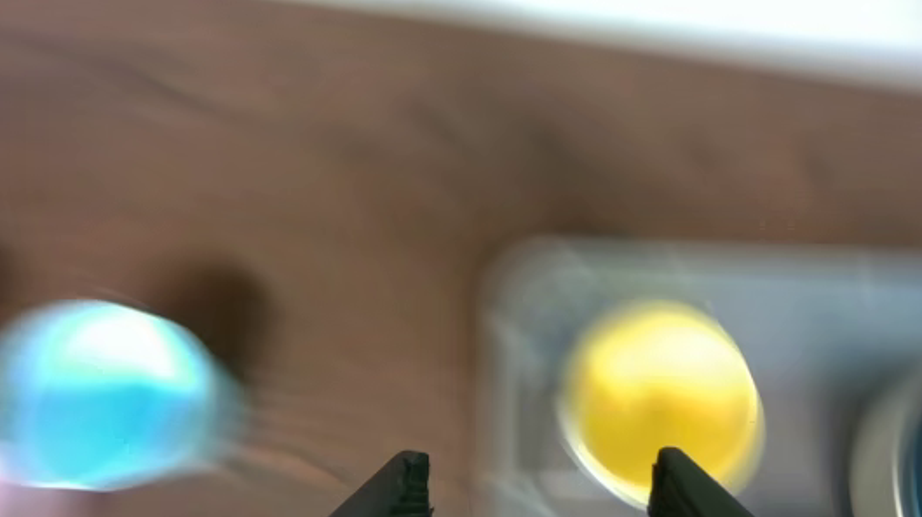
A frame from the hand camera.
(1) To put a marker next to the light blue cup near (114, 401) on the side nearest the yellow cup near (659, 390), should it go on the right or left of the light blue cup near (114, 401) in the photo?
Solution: Right
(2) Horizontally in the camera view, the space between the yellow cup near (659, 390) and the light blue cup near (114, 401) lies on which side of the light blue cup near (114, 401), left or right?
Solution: Right
